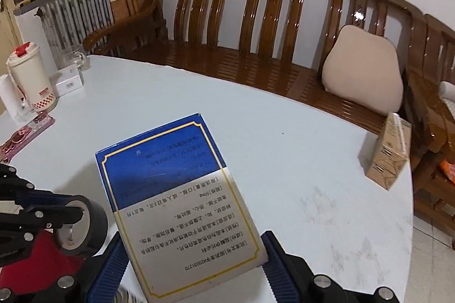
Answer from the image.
(1) The blue-and-white box @ (188, 231) less wide than 10 cm? Return a boolean.
Solution: true
(2) What is the distance between the camera and the blue-and-white box @ (188, 231) (cm)?
Solution: 10.3 cm
